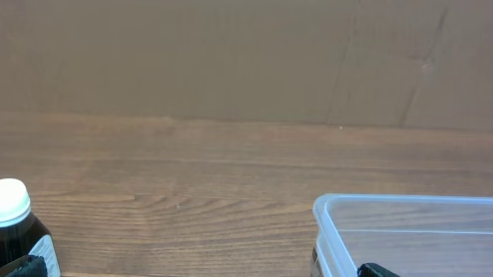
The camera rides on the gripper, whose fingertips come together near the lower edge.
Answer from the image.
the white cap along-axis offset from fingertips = 119 mm
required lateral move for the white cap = left
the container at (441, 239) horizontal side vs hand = right
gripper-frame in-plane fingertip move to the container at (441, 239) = 218 mm right and 119 mm down
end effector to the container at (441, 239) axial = 158 mm
